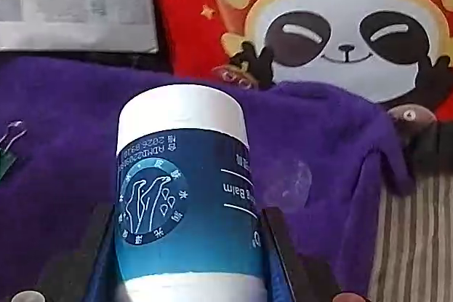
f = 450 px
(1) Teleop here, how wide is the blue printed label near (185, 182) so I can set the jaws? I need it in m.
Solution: 0.031 m
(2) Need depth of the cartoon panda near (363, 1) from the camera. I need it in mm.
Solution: 214 mm
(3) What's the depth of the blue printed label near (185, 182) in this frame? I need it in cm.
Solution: 9.6 cm
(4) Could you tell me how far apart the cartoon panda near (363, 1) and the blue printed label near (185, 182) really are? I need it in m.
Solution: 0.165 m
